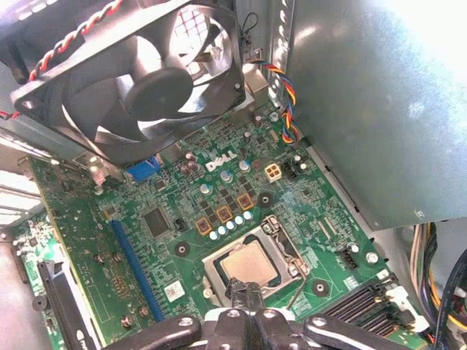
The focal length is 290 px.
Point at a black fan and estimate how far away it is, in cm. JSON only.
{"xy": [125, 96], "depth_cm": 13.8}
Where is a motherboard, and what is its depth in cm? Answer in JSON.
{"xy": [244, 208], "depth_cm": 22.5}
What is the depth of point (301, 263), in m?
0.217
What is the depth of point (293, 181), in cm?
23.3
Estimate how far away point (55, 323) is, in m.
0.223
